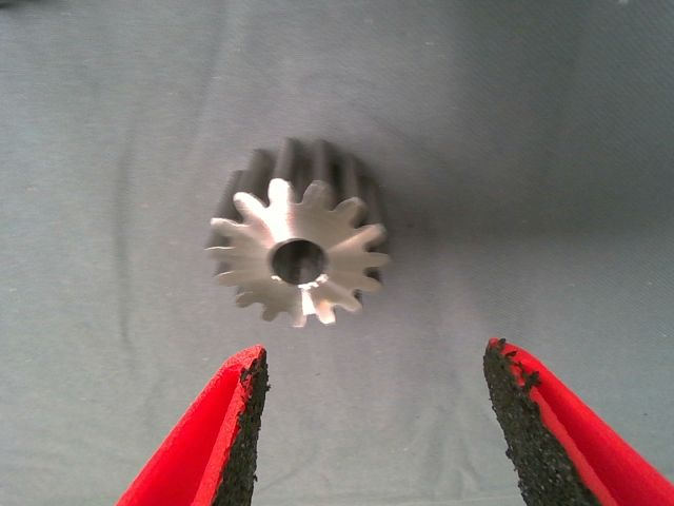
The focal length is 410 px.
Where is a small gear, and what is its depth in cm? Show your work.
Pixel: (298, 255)
Opposite edges: (256, 152), (331, 323)
Apparent size = √((331 − 256)² + (323 − 152)²) = 187 px
Physical size ≈ 5.5 cm
Depth = focal length × physical size ÷ apparent size = 410 × 5.5 ÷ 187 = 12.1 cm
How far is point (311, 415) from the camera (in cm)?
19.5
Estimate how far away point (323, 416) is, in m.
0.196
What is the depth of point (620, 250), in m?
0.147
